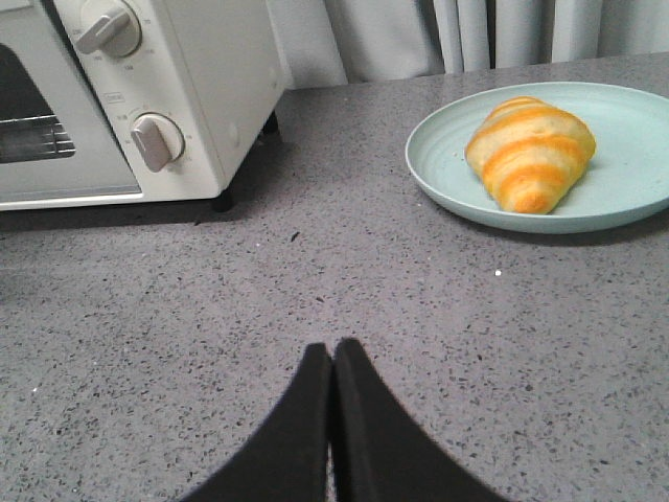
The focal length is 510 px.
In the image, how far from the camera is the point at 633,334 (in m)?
0.248

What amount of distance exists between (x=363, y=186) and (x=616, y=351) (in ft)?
0.719

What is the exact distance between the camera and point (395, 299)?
0.297 m

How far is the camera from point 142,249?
39.0cm

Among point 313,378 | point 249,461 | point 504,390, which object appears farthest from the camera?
point 504,390

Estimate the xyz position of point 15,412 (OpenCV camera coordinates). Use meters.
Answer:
(-0.175, 0.093, 0.279)

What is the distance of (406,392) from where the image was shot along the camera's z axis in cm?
24.4

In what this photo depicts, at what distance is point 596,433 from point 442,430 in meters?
0.062

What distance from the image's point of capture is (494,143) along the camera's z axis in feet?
1.131

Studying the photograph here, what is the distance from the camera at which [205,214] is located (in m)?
0.415

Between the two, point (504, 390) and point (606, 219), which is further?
point (606, 219)

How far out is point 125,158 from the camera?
0.373m

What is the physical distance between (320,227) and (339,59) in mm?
295

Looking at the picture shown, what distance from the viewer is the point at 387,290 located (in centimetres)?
30.4

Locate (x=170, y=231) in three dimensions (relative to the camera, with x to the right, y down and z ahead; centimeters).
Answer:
(-13.2, -0.7, 40.3)

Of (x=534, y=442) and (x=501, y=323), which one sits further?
(x=501, y=323)

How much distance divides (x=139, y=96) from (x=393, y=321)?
0.217 metres

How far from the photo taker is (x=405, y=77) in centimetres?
59.3

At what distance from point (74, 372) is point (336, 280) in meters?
0.159

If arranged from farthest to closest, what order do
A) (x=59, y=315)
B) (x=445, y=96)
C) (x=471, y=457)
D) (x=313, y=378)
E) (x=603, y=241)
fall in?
(x=445, y=96) → (x=59, y=315) → (x=603, y=241) → (x=471, y=457) → (x=313, y=378)

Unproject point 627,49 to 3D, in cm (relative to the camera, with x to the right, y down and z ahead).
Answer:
(30.7, -20.2, 54.9)

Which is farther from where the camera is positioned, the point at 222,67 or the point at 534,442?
the point at 222,67

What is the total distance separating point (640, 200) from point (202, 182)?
0.290 meters
